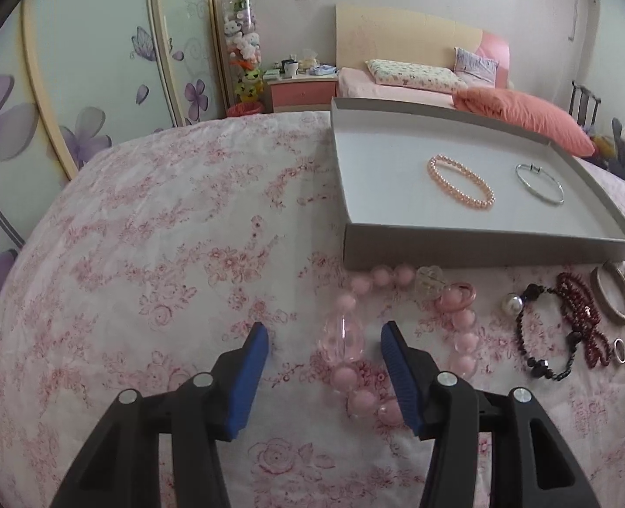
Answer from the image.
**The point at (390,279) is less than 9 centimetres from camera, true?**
no

